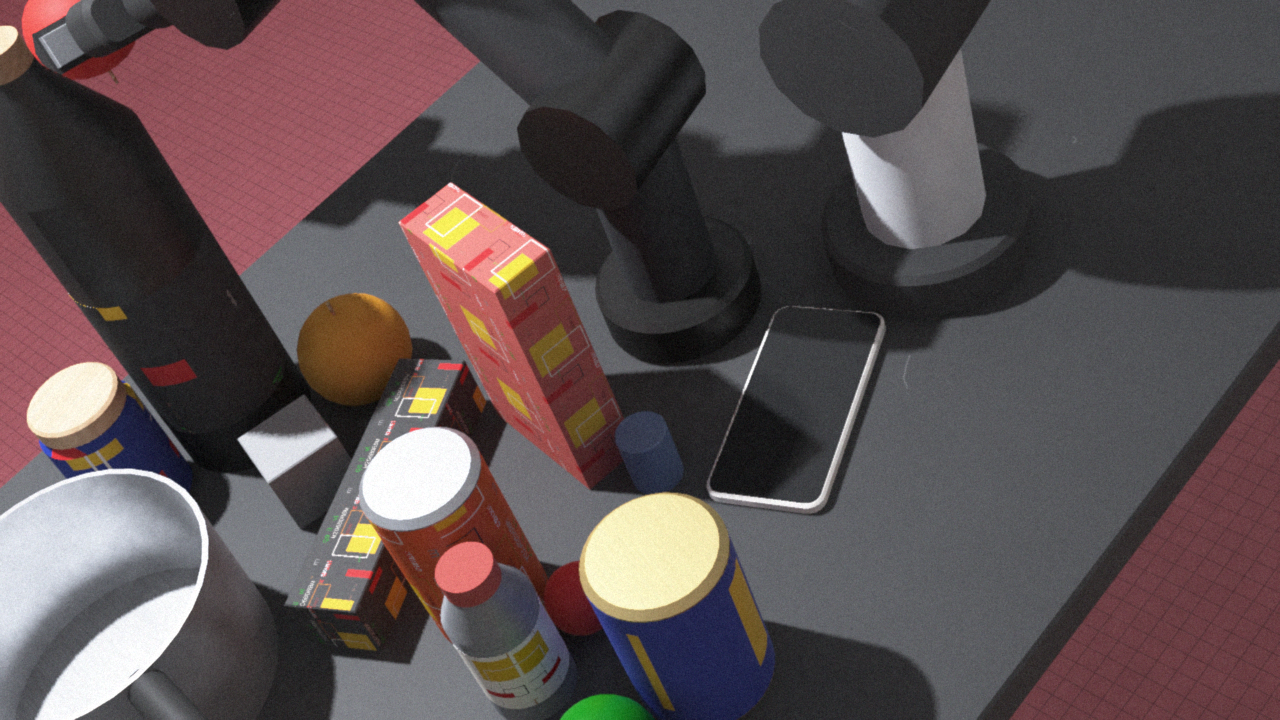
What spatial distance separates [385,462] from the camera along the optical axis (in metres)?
0.871

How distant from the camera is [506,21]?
0.901 meters

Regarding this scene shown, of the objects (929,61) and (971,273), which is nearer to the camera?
(929,61)

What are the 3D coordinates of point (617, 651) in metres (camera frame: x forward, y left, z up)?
(0.827, 0.011, -0.142)

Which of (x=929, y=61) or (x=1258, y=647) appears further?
(x=1258, y=647)

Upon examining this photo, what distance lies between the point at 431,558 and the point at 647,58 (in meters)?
0.293

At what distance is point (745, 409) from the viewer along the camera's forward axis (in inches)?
38.64

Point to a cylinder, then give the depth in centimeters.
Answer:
(649, 452), 94.1 centimeters

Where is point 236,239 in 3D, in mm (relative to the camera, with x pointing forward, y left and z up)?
(2818, 671, 200)

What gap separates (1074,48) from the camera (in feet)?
3.687

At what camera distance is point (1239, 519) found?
195.1 cm

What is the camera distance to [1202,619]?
1880mm

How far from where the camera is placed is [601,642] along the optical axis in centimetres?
91.1

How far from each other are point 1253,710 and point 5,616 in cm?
132.0

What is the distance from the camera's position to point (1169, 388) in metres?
0.920

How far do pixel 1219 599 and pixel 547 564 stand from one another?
117.6cm

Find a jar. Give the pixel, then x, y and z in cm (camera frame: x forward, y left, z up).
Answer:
(101, 426), at (99.6, 31.6, -3.9)

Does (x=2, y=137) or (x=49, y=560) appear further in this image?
(x=49, y=560)

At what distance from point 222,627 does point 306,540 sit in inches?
4.74
